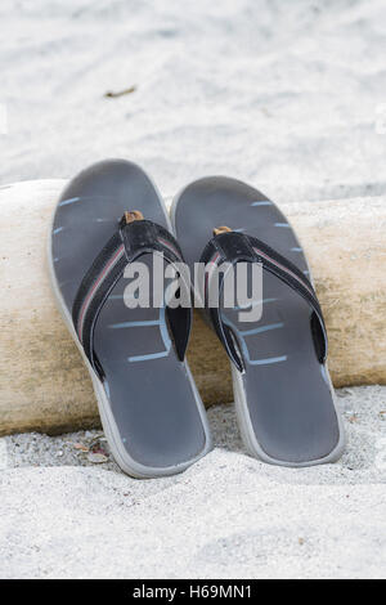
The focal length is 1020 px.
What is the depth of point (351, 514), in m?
0.728
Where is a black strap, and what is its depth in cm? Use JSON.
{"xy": [111, 274], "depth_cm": 87.5}
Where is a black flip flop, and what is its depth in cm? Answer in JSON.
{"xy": [124, 332], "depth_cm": 90.3}
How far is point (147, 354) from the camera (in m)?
0.898
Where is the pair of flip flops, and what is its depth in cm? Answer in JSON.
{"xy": [160, 332], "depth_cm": 91.0}
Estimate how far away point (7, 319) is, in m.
0.877
